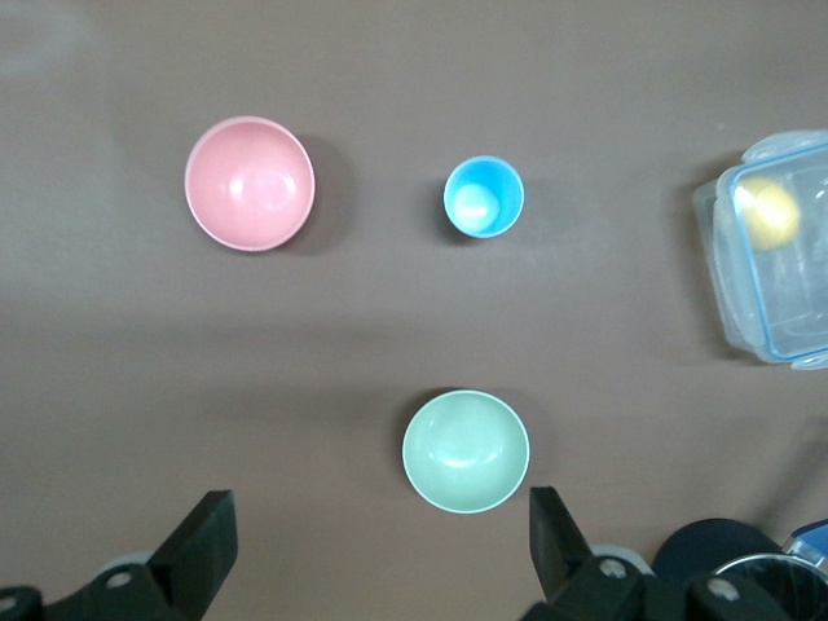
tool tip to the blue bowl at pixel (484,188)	44cm
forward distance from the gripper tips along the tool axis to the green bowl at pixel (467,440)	40cm
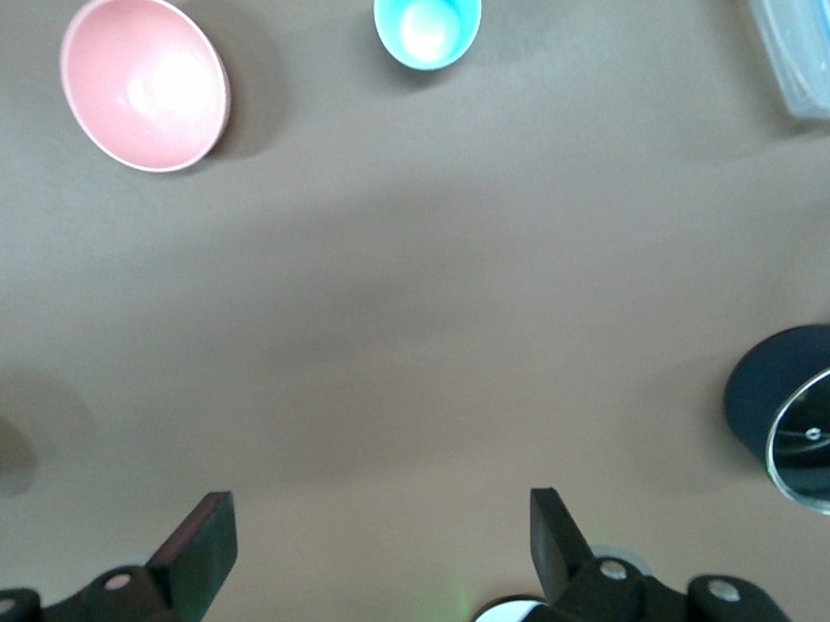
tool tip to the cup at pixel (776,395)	45cm
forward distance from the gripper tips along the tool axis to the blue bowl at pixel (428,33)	29cm
